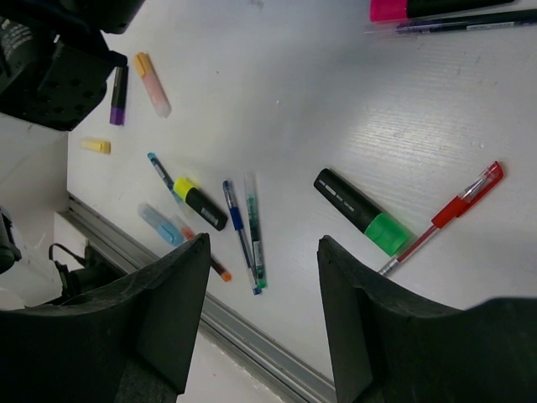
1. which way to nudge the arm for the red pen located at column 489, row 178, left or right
right
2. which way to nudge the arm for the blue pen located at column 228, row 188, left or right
left
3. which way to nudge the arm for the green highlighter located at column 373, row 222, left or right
right
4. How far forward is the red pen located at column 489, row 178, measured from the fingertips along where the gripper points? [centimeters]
9 cm
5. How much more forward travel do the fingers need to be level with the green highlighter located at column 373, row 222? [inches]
4 in
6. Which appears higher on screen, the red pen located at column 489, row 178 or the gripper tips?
the red pen located at column 489, row 178
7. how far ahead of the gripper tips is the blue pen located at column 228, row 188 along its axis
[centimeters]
20 cm
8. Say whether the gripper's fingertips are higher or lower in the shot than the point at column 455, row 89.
lower
